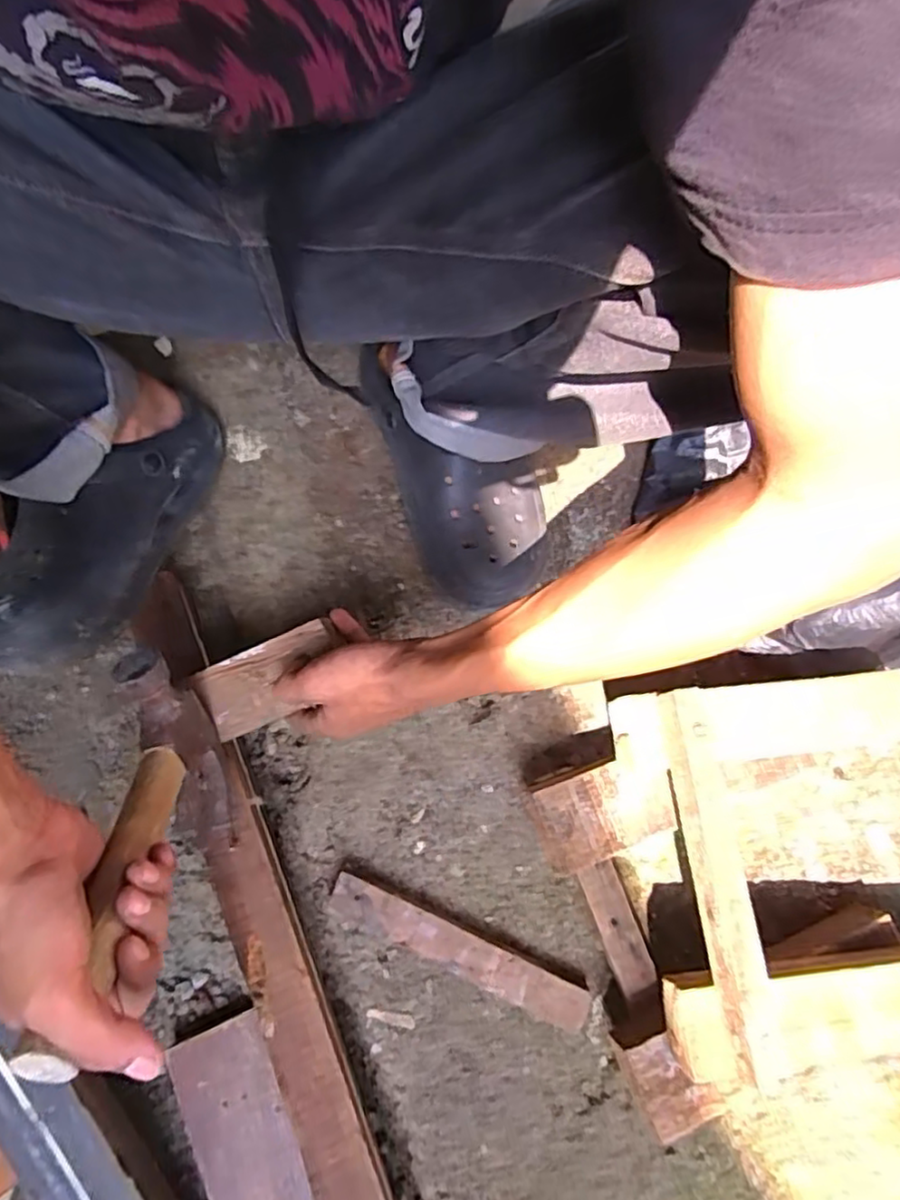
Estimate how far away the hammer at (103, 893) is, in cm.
37.2
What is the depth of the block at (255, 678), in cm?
46.6
